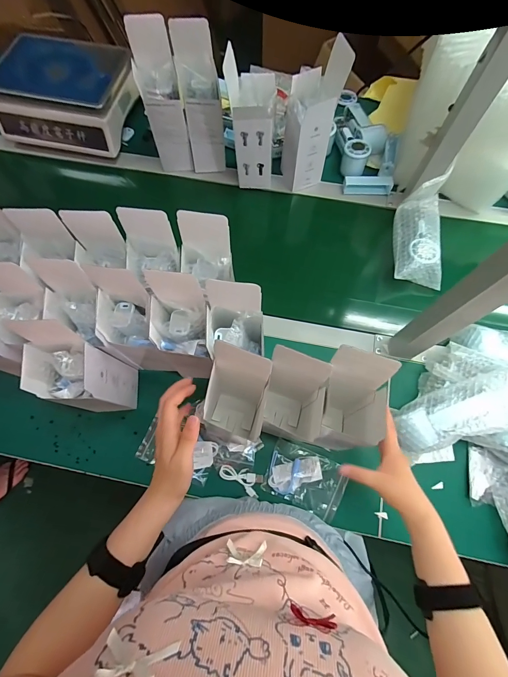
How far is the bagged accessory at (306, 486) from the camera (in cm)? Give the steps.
Edge pixels: (270, 460), (342, 497)
True span ~ 13.3 cm
Span in pixels = sqrt((342 - 270)**2 + (497 - 460)**2) = 81 px
Focal length ~ 320 px
Distance from the camera = focal length * true span / span in pixels = 320 * 13.3 / 81 = 52.5 cm
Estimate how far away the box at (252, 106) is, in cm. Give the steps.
Edge pixels: (229, 42), (249, 188)
True span ~ 29.1 cm
Span in pixels = sqrt((249 - 229)**2 + (188 - 42)**2) = 147 px
Distance from the camera = focal length * true span / span in pixels = 320 * 29.1 / 147 = 63.3 cm
